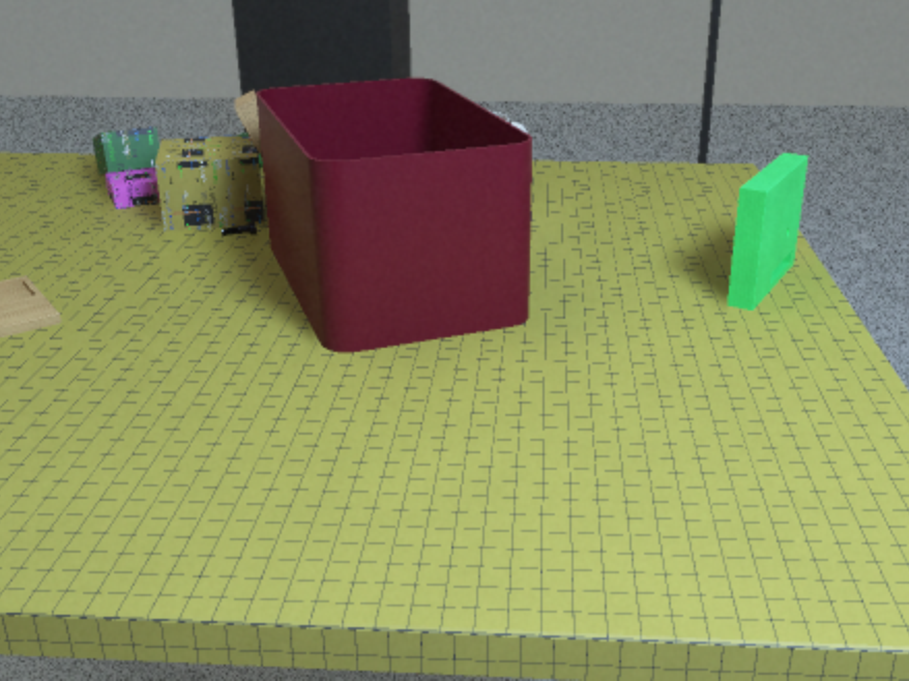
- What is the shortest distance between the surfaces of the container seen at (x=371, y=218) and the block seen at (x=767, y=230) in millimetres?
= 169
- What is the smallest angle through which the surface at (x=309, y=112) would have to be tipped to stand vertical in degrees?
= 0
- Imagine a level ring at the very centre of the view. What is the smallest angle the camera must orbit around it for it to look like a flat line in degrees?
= 26
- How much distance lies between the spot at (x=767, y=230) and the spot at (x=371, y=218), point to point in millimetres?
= 327
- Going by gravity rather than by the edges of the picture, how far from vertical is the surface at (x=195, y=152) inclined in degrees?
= 89
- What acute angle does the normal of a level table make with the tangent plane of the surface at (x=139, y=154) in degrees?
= 16
